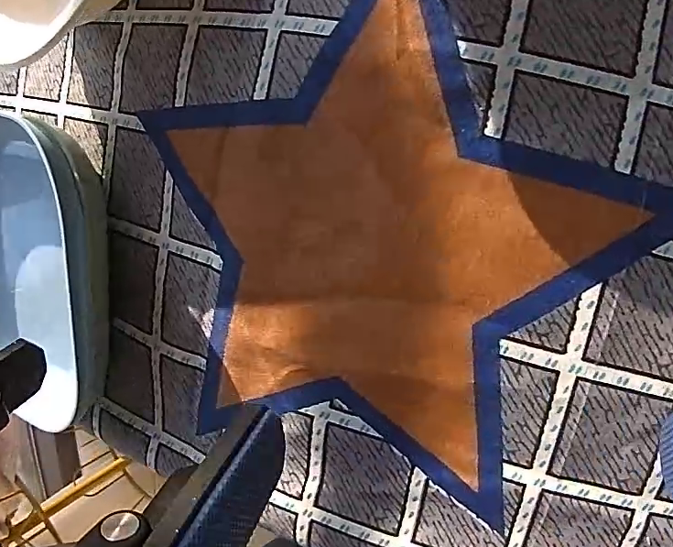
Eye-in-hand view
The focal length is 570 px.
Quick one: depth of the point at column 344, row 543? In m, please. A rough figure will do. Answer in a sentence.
Relative to the camera, the point at column 344, row 543 sits at a depth of 0.26 m.
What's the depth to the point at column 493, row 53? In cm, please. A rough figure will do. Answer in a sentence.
Seen from the camera, the point at column 493, row 53 lies at a depth of 19 cm.
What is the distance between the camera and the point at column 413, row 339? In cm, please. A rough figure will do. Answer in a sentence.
The point at column 413, row 339 is at a depth of 22 cm.
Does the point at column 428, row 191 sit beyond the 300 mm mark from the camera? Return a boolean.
False
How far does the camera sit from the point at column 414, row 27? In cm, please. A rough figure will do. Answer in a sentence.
Relative to the camera, the point at column 414, row 27 sits at a depth of 20 cm.
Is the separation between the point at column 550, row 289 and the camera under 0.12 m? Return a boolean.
False
